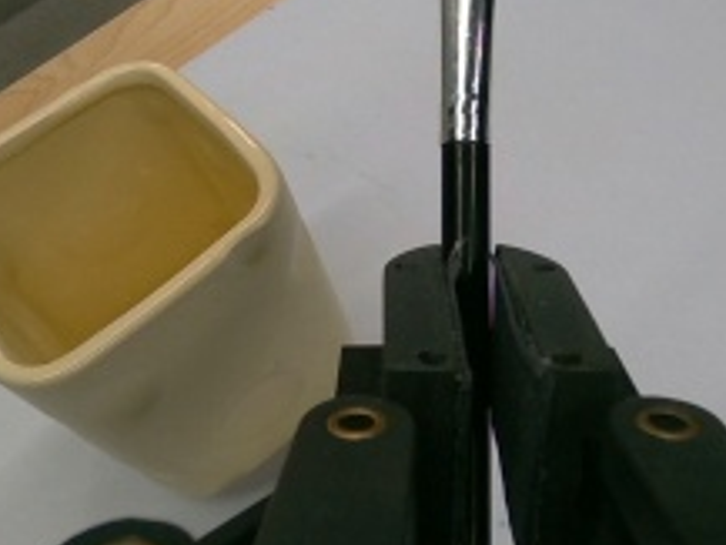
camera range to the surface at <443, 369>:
3.1 inches.
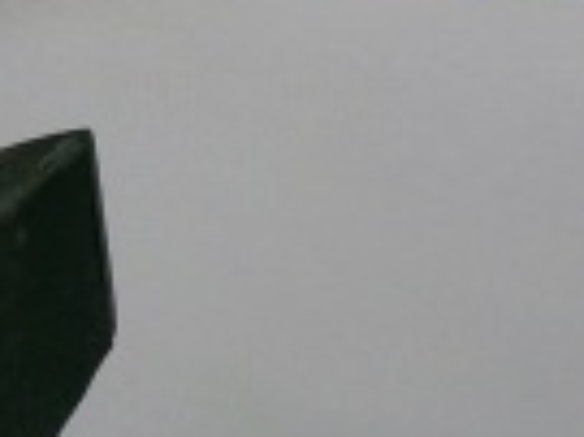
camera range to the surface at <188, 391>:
8.4 inches.
